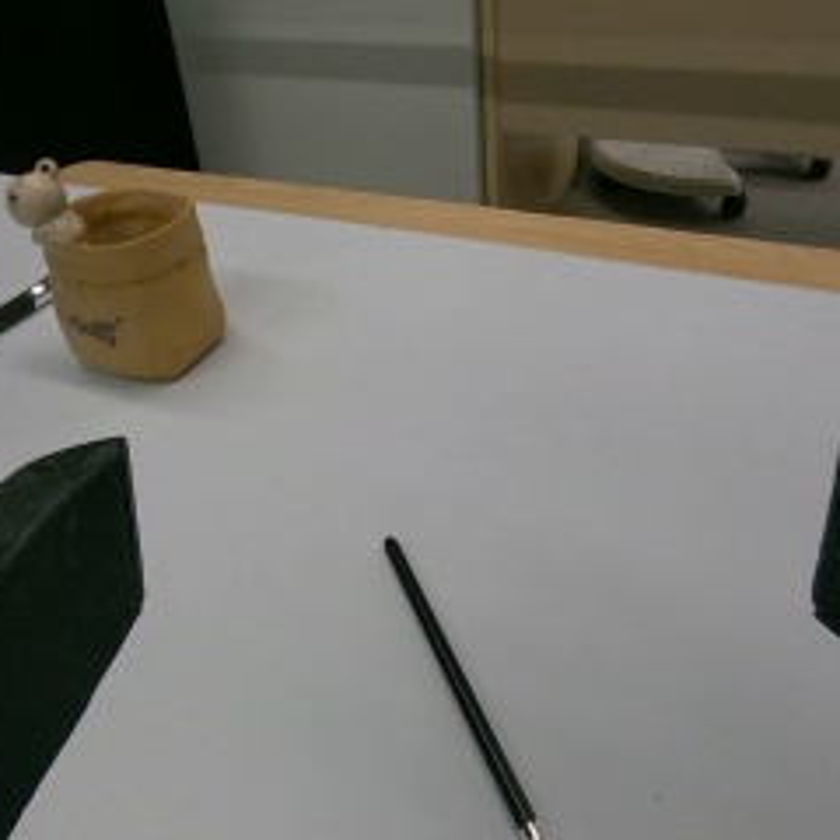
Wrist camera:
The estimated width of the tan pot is 80 mm.
